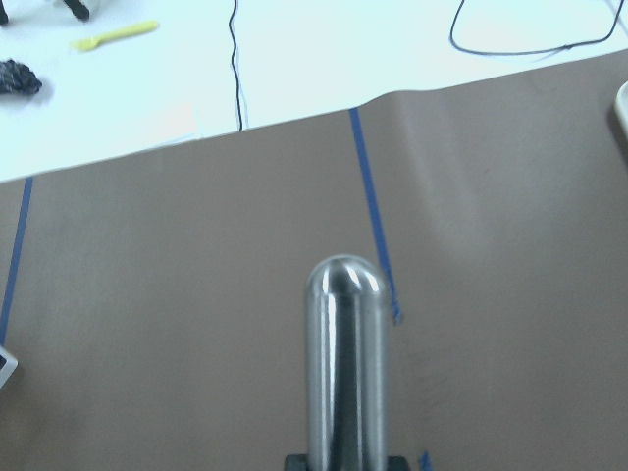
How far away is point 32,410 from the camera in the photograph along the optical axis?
41.4cm

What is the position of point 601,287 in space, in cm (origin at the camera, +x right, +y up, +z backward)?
(24.3, -4.1, -38.6)

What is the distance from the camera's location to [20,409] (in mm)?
416

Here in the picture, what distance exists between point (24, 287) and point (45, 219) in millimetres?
78

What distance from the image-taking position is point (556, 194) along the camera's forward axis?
42.4cm

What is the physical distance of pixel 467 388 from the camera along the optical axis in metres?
0.37

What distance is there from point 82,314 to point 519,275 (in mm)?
411

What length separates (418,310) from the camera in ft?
1.32

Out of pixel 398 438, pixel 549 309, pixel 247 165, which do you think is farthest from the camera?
pixel 247 165

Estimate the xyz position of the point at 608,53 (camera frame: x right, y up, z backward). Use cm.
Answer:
(31.5, 19.8, -48.5)

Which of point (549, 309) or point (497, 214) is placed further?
point (497, 214)

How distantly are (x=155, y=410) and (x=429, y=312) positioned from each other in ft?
0.83

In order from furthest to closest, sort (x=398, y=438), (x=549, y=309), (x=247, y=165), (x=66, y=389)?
(x=247, y=165)
(x=66, y=389)
(x=549, y=309)
(x=398, y=438)

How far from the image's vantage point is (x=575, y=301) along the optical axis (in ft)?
1.26

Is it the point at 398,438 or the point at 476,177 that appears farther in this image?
the point at 476,177

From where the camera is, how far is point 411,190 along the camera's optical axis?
1.469 feet

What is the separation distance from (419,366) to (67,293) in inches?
13.70

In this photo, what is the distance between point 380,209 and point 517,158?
142 mm

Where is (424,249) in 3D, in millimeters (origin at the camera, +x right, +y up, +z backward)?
(102, -11, -422)

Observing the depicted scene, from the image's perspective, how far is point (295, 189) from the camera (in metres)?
0.47

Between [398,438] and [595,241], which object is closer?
[398,438]

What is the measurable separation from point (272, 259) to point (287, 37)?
439mm

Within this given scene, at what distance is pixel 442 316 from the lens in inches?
15.63
